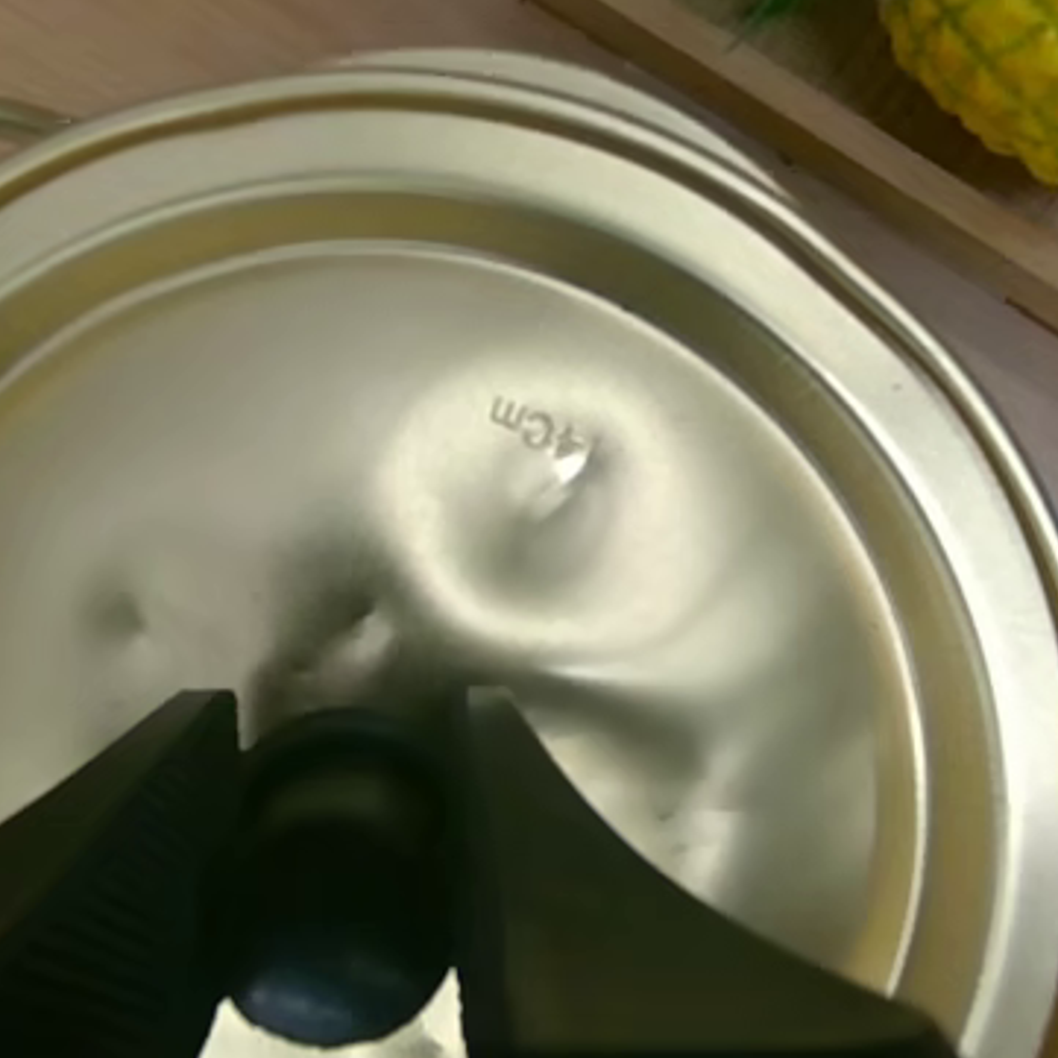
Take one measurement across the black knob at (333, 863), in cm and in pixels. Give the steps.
True size ≈ 3.4 cm
Endpoints: (323, 1048), (342, 711)
Size in the image = √((342 − 323)² + (1048 − 711)²) = 338 px
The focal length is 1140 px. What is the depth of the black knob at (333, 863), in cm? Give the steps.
Distance = focal length × true size ÷ size in the image = 1140 × 3.4 ÷ 338 = 11.5 cm
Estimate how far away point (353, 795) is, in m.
0.12
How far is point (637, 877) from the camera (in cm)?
8.2
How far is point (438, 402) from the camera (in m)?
0.14
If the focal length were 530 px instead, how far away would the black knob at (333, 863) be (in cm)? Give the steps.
Distance = focal length × true size ÷ size in the image = 530 × 3.4 ÷ 338 = 5.3 cm
